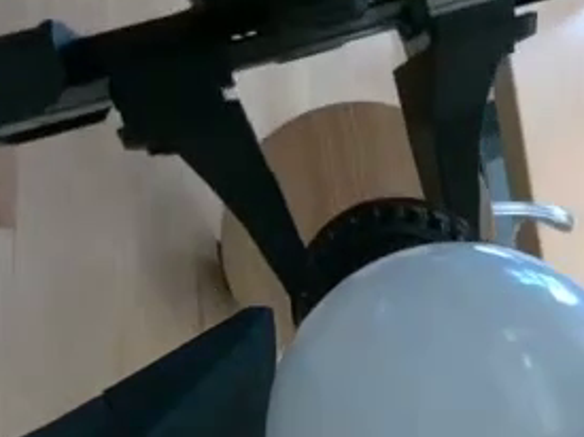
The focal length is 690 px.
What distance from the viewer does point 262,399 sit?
0.320 feet

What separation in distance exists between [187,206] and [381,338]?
0.285m

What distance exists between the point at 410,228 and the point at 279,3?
0.063 meters

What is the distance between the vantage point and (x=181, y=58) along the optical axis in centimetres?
16.3

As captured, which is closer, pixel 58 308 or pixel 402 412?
pixel 402 412

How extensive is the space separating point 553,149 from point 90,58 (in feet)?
1.929

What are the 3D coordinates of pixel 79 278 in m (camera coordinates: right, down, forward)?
(-0.092, 0.027, 0.324)

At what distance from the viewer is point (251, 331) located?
96 millimetres

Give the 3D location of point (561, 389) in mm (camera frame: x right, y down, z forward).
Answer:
(35, 22, 84)

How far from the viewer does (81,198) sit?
33.5 centimetres

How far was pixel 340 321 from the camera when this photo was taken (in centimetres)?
9.6

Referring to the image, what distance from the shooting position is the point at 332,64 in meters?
0.467

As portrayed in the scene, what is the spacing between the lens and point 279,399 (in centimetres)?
9.7

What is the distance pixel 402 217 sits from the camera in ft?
0.574

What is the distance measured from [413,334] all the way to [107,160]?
0.281 m

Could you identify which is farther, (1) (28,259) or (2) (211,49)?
(1) (28,259)

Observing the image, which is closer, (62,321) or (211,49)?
(211,49)
